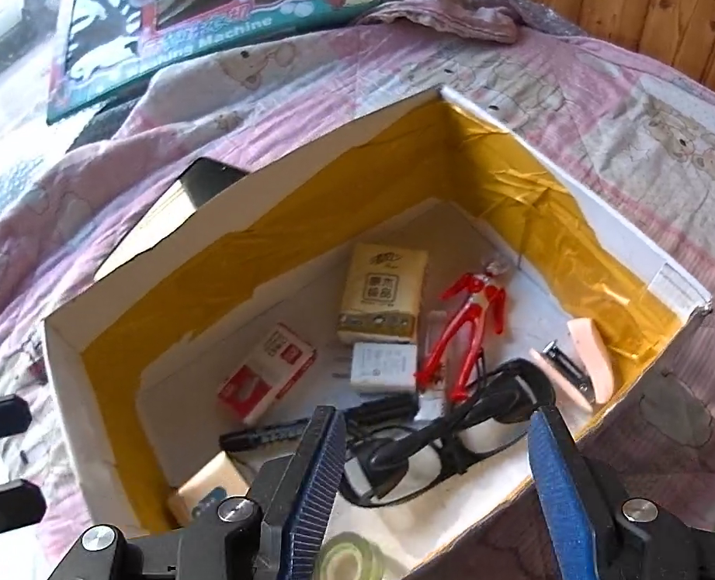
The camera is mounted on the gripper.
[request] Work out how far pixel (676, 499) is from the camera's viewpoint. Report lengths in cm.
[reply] Approximately 24 centimeters.
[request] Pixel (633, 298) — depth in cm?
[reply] 24 centimeters from the camera.
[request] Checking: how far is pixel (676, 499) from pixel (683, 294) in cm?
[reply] 15 centimeters
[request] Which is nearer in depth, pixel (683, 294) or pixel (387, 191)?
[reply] It looks like pixel (683, 294) is nearer.
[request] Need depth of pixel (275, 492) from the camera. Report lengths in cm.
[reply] It's roughly 8 centimeters from the lens.
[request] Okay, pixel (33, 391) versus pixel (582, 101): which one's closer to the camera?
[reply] The closer one is pixel (33, 391).
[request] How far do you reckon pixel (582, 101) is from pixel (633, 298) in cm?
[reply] The distance is about 31 centimeters.
